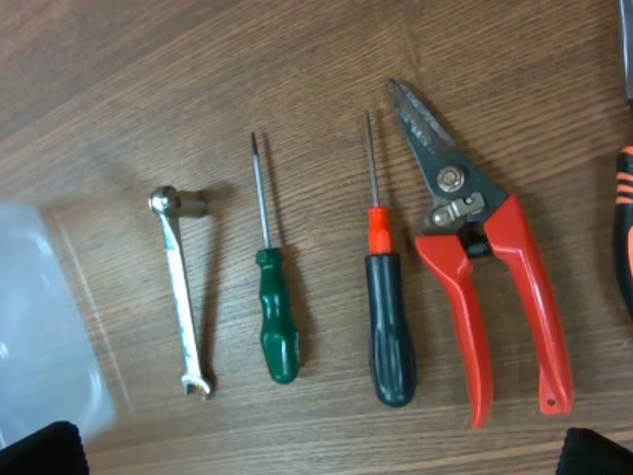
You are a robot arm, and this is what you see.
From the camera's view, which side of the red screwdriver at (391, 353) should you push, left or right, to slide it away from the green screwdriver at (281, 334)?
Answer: left
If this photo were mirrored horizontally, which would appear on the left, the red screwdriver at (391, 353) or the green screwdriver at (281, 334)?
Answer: the red screwdriver
